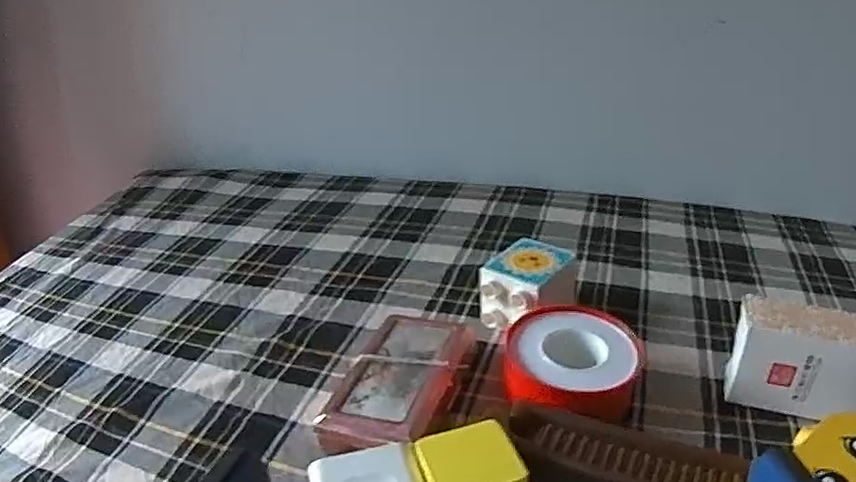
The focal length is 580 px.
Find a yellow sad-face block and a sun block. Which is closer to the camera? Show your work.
Yellow sad-face block: at (854, 460), depth: about 16.0 cm
Sun block: at (530, 282), depth: about 25.6 cm
Comparison: 16.0 < 25.6
Closer: yellow sad-face block
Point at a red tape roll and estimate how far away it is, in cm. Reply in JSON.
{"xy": [569, 366], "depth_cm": 22.6}
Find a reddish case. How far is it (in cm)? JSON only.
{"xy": [396, 386], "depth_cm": 21.5}
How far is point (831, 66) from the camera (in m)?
0.337
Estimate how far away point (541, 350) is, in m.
0.225
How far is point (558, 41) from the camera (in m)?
0.374
